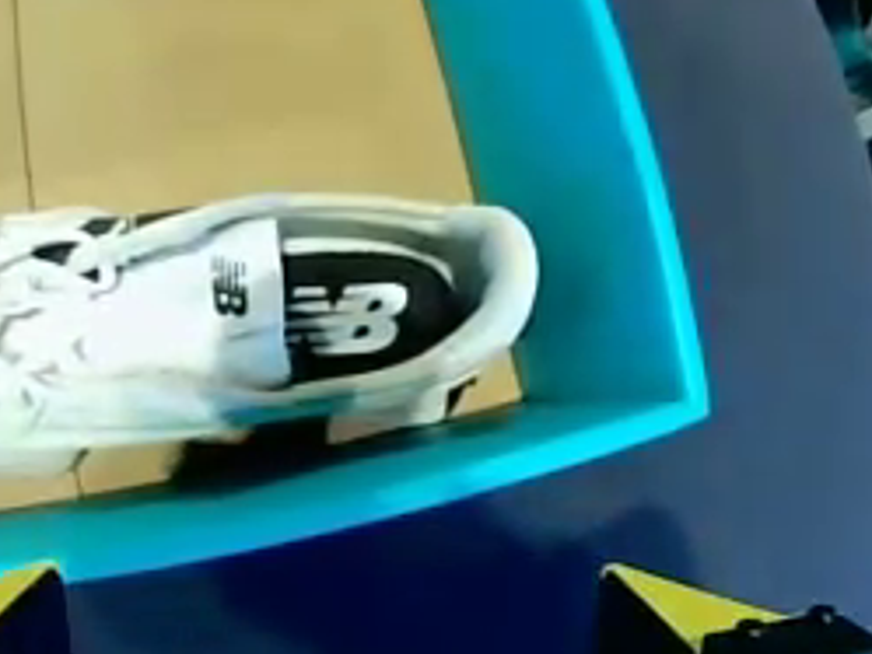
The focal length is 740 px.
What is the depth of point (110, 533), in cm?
20.5
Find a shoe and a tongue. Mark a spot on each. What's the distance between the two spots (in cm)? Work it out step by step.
Shoe: at (8, 344), depth ≈ 23.3 cm
Tongue: at (194, 309), depth ≈ 22.7 cm
Gap in the image plane ≈ 6.8 cm
Depth gap = 23.3 - 22.7 = 0.6 cm
Total distance = √(gap in the image plane² + depth gap²) = √(6.8² + 0.6²) = 6.8 cm
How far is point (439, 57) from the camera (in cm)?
36.1
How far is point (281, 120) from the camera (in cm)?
34.5
